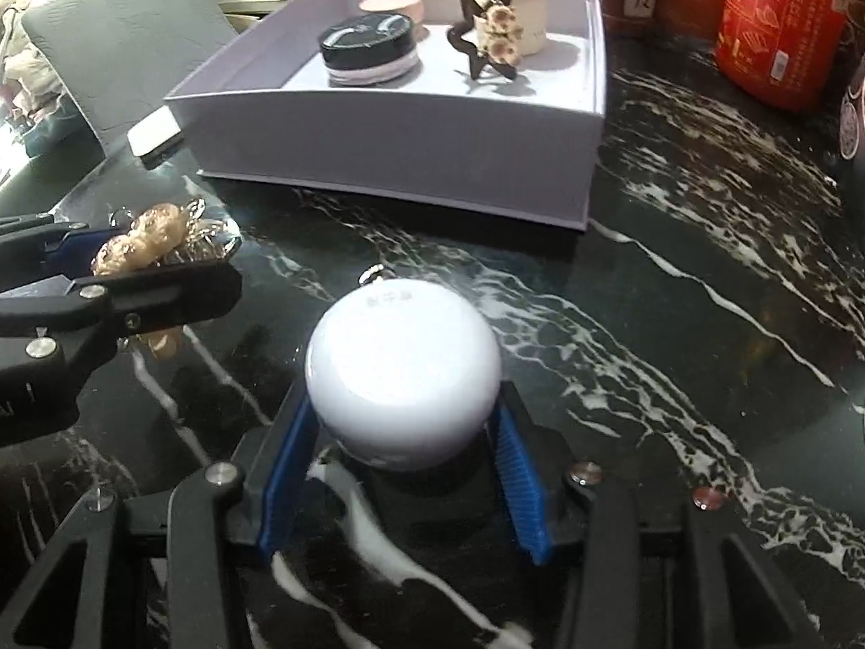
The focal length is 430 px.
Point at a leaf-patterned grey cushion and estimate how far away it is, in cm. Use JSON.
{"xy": [139, 17], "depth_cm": 65.4}
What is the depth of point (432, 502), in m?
0.124
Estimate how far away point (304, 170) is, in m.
0.212
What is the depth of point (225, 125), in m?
0.202
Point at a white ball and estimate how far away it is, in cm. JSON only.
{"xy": [402, 363], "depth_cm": 9.8}
